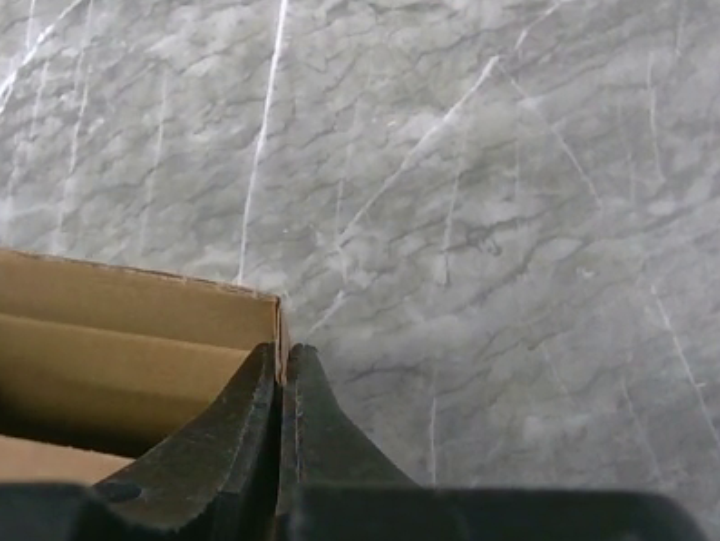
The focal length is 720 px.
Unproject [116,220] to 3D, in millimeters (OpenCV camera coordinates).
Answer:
(-94, -19, 270)

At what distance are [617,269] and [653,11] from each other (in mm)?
99

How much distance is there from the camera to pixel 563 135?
0.878ft

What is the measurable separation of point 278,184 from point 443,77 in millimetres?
74

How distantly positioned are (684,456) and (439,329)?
0.304 ft

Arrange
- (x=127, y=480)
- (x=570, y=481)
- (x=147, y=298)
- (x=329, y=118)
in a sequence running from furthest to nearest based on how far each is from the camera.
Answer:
(x=329, y=118), (x=570, y=481), (x=147, y=298), (x=127, y=480)

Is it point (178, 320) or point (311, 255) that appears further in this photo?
point (311, 255)

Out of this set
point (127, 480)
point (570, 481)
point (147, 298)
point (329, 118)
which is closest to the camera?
point (127, 480)

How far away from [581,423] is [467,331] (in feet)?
0.16

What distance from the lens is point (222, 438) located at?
9.3cm

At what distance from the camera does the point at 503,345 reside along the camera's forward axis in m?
0.26

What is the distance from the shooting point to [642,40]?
272 mm

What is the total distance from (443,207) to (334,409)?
0.553ft

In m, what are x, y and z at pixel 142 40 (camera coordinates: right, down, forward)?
(-0.088, -0.092, 0.281)

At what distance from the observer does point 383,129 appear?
0.889 feet

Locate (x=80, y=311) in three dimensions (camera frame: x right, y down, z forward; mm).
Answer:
(-62, 9, 153)

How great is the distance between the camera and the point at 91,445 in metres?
0.21

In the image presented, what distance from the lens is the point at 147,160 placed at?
27.3 cm

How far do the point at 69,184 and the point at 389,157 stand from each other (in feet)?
0.41

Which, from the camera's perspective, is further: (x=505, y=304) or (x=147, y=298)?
(x=505, y=304)

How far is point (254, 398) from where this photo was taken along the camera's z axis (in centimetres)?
11.1

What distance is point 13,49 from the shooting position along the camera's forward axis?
283 mm
